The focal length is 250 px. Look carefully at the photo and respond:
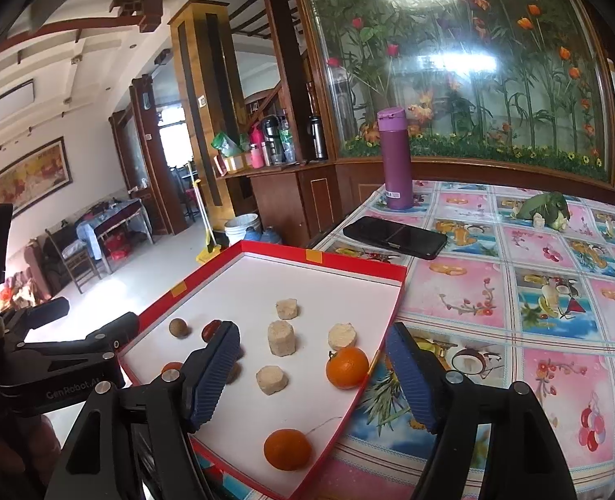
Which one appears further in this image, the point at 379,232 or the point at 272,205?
the point at 272,205

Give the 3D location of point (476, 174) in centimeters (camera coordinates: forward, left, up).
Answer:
(102.6, -85.0, 39.0)

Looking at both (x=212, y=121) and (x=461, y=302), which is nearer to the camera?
(x=461, y=302)

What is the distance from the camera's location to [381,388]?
0.586 ft

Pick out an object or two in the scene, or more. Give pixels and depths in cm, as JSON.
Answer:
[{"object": "orange", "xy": [347, 367], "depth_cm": 17.1}]

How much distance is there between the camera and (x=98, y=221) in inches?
98.66

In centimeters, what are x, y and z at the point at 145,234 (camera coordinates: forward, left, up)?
(350.1, 262.9, 26.8)

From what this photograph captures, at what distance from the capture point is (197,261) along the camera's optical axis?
2.34m

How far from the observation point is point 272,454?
0.395ft

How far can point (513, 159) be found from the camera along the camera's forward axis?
36.22 inches

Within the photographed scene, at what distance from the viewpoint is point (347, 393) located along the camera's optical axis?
0.18 metres

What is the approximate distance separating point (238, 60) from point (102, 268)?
4140 mm

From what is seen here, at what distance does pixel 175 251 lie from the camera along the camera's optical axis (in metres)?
2.75

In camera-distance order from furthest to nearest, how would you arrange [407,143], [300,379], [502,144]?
1. [502,144]
2. [407,143]
3. [300,379]

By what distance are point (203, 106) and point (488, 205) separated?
2126 millimetres

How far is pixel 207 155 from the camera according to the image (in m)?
2.00

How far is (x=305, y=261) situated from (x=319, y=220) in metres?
1.33

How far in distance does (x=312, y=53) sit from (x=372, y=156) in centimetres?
76.4
